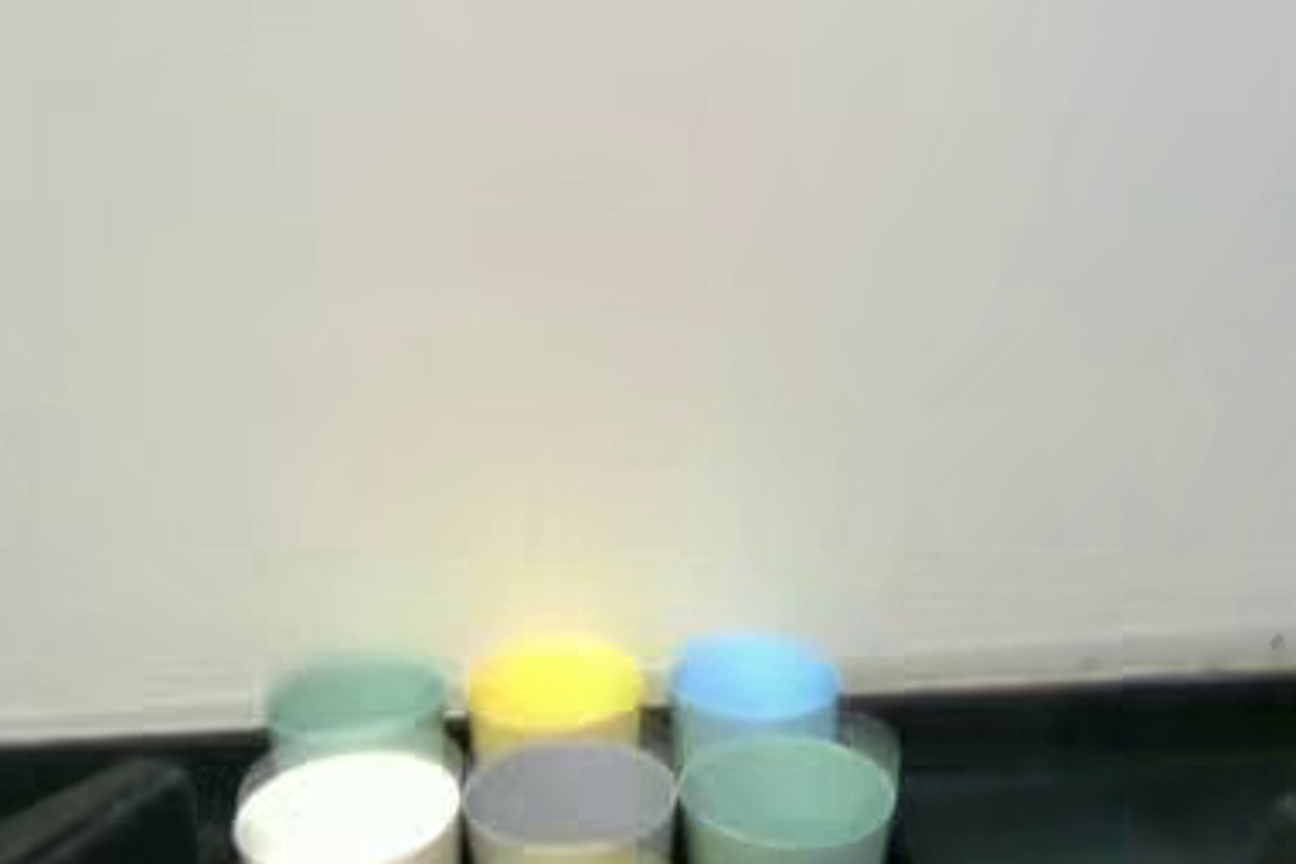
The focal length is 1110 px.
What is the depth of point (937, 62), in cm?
48.4
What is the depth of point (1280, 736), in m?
0.57
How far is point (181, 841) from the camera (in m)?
0.10
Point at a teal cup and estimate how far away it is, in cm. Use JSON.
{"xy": [790, 797], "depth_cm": 41.7}
